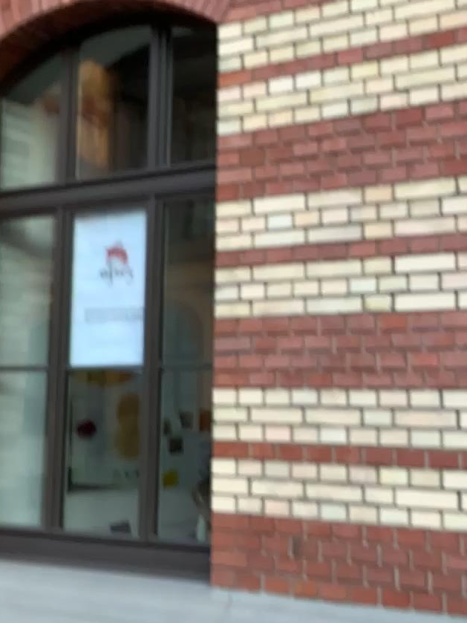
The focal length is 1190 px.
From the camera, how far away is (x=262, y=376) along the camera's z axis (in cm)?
476

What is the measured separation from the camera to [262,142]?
484 cm

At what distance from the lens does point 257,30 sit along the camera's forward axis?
4.90m

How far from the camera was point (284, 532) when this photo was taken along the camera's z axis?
4.65 meters

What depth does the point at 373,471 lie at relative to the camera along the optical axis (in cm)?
445

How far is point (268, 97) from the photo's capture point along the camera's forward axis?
4.85 metres

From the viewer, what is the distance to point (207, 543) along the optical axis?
4.89 meters

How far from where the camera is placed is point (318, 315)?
462 cm

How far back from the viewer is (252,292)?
15.8ft

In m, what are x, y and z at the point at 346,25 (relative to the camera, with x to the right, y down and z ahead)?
(0.44, -1.13, 4.63)
